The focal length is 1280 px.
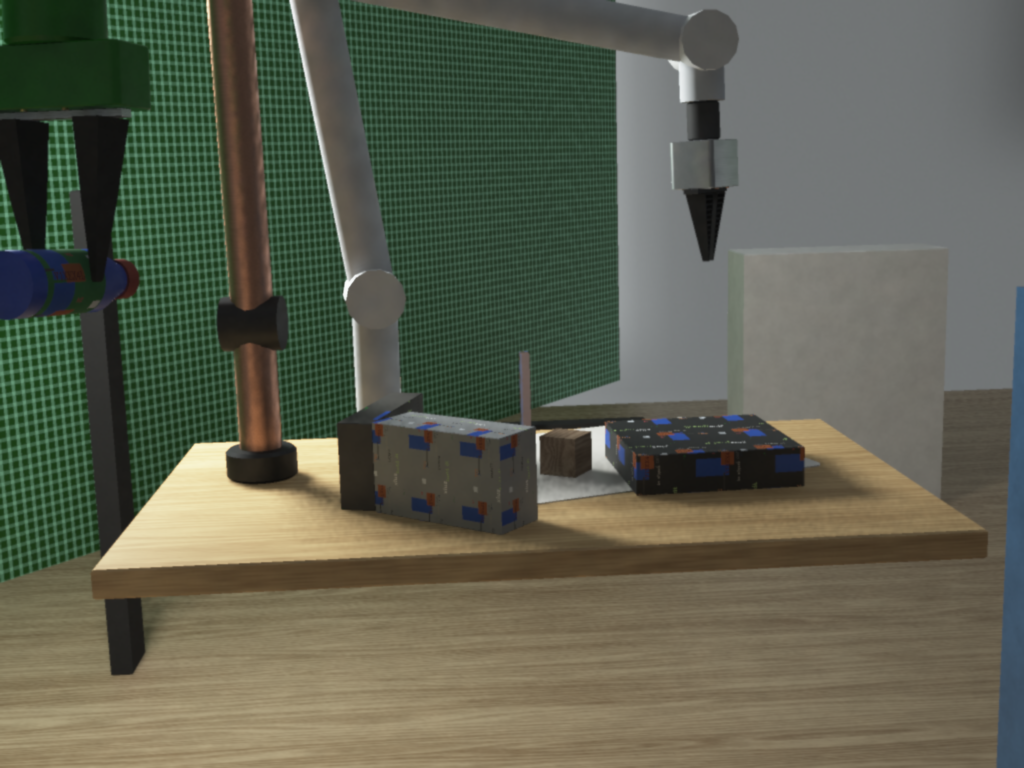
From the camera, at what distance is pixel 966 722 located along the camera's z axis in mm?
2665

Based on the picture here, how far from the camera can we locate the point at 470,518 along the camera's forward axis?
1.255 meters

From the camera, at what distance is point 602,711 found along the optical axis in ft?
9.069

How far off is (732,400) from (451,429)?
3143mm

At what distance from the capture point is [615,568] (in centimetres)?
119.4

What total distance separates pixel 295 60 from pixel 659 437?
137.81 inches

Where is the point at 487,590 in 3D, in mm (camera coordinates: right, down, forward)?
(-68, 572, 3553)

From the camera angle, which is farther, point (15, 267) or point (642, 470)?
point (642, 470)

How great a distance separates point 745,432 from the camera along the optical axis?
1446 mm

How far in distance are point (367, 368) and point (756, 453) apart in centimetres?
47.6

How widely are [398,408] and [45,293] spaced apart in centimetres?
57.8

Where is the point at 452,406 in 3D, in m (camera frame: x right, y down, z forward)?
(-0.257, 0.097, 5.533)

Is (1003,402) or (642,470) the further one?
(1003,402)

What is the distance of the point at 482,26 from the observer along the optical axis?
18.065ft

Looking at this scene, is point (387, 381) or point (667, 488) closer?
point (667, 488)

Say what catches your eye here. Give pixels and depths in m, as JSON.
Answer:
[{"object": "box", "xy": [703, 454], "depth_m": 1.358}]

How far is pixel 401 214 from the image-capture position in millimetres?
5144

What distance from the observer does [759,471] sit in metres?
1.369
